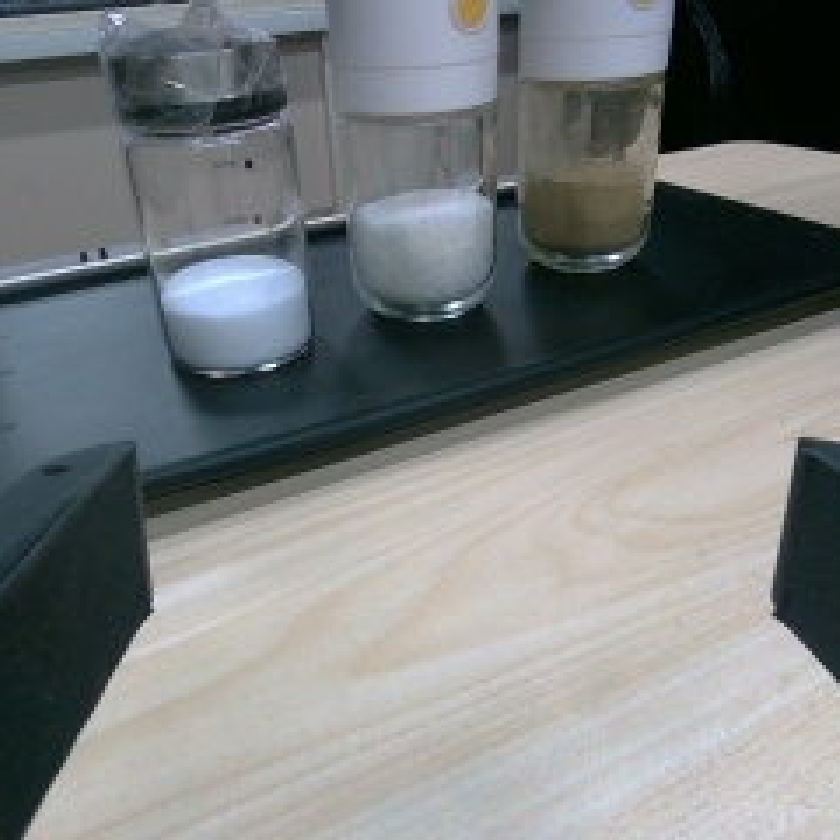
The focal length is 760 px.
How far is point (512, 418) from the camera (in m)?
0.258
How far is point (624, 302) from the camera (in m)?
0.314
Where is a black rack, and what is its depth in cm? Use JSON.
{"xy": [71, 386], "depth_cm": 27.6}
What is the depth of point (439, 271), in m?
0.288
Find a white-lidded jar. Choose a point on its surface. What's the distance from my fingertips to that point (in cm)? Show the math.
Where the fingertips would meet: pixel (467, 464), depth ≈ 11.2 cm
White-lidded jar: pixel (411, 47), depth ≈ 24.4 cm
Forward = object depth − fingertip depth = 24.4 − 11.2 = 13.2 cm
Right of the fingertips ≈ -0.5 cm
Down from the fingertips ≈ -12.7 cm
Total distance = √(forward² + right² + down²) = √(13.2² + (-0.5)² + (-12.7)²) = 18.3 cm
